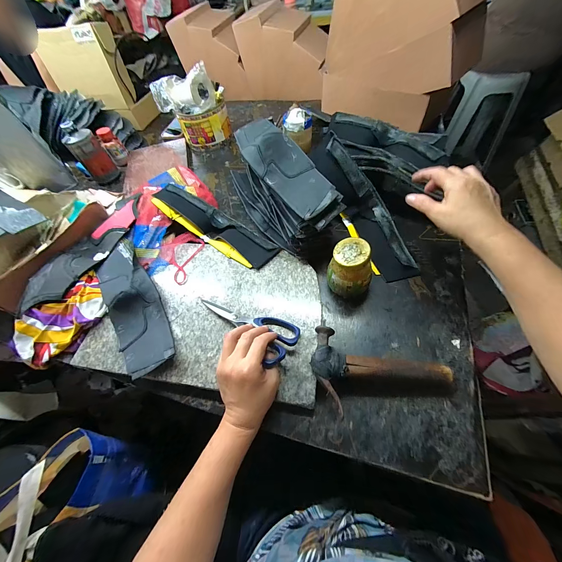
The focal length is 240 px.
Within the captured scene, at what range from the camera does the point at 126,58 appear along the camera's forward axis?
5.683ft

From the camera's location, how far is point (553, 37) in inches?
41.43

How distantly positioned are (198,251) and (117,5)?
2162 millimetres

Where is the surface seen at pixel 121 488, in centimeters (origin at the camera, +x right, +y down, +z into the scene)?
(-29.1, 37.9, 44.3)

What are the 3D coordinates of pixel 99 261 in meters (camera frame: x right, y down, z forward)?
(-0.378, -0.040, 0.505)

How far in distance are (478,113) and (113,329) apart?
6.884ft

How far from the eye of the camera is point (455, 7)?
0.460m

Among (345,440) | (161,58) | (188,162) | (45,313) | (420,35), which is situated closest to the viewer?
(345,440)

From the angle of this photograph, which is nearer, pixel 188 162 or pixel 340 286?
pixel 340 286

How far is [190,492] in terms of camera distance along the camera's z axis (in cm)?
27.7

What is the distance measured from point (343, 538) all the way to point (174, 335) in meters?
0.368

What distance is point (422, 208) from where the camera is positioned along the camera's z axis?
1.130ft

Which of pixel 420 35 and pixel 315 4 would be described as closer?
pixel 420 35

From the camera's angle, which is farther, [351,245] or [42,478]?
[42,478]

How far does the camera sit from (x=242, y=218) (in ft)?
1.879

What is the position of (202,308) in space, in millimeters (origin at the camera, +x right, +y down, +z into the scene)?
(-139, 48, 430)

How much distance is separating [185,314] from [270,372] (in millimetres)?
195

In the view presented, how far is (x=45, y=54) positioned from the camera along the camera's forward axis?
2.455ft

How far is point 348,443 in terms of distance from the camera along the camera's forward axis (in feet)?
1.039

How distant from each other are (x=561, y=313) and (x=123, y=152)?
3.277 ft

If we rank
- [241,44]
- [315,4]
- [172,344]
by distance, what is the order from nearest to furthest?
[172,344]
[241,44]
[315,4]

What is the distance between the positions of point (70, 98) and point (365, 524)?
119.1 cm

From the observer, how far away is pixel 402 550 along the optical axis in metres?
0.300
